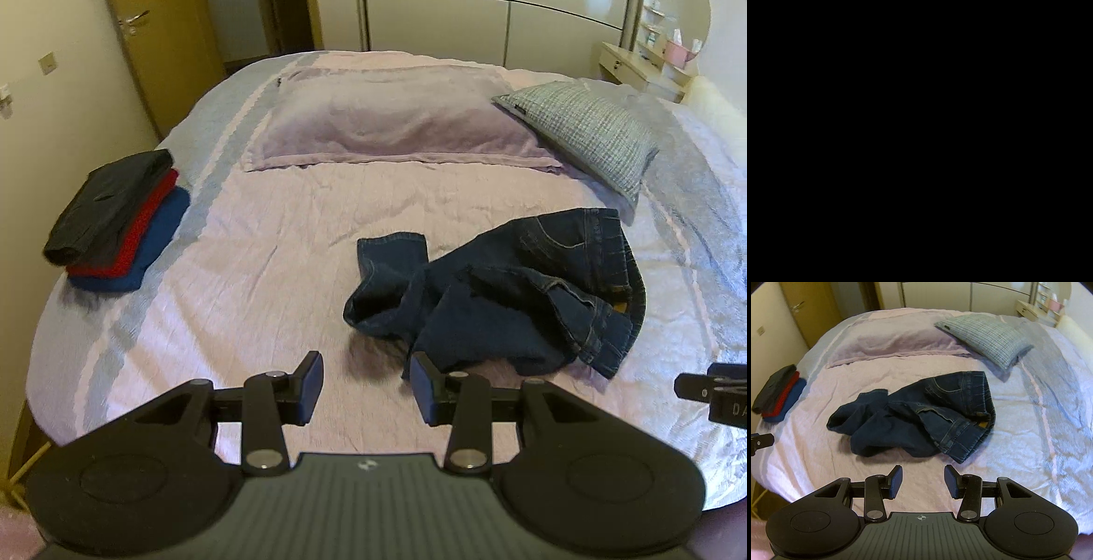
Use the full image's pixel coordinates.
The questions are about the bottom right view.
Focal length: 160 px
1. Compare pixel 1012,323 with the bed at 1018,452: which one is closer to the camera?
The bed at 1018,452.
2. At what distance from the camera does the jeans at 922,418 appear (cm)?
Roughly 39.5 cm.
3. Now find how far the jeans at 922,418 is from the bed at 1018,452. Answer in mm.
Roughly 305 mm.
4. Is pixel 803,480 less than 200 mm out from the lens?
No.
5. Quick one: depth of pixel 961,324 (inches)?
Roughly 23.2 in.
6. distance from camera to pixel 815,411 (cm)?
Roughly 58.5 cm.
